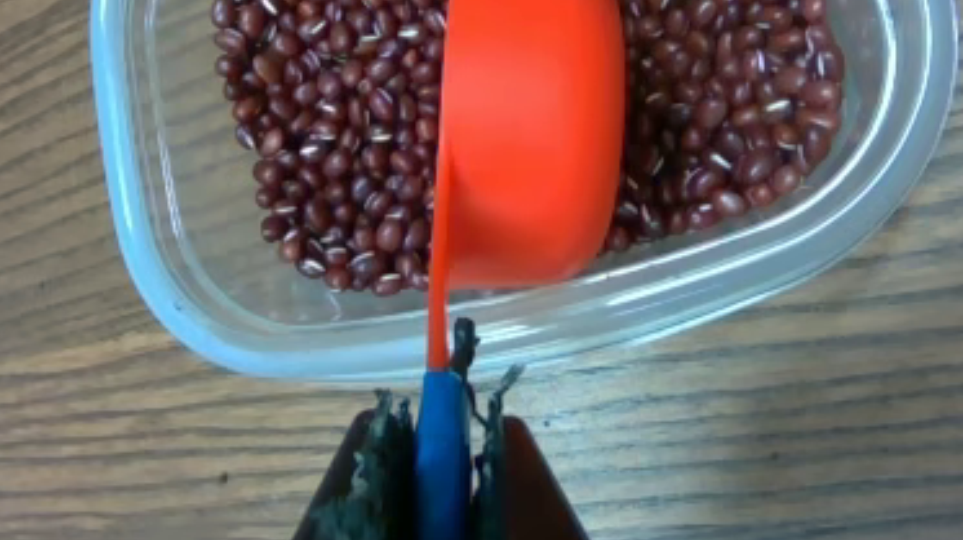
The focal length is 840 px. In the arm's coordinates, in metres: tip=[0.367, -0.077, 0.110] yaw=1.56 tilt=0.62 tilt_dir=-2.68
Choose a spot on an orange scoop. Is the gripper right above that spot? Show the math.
Orange scoop: pixel (535, 37)
Where the gripper would land: (620, 346)
Gap right in the picture: about -0.002 m
Gap up in the picture: about 0.058 m
Picture right, in the arm's axes = (cos(yaw), sin(yaw)) = (cos(1.56), sin(1.56)) = (0.011, 1.000)
Picture up, in the arm's axes = (-sin(yaw), cos(yaw)) = (-1.000, 0.011)
Move = gap right * picture right + gap up * picture up = -0.002 * (0.011, 1.000) + 0.058 * (-1.000, 0.011) = (-0.058, -0.001) m
New position = tip + move = (0.367, -0.077) + (-0.058, -0.001) = (0.309, -0.078) m
Length of the move = sqrt((-0.058)^2 + (-0.001)^2) = 0.058 m
Lined up (within 0.02 m)? 0.058 >= 0.02, so no
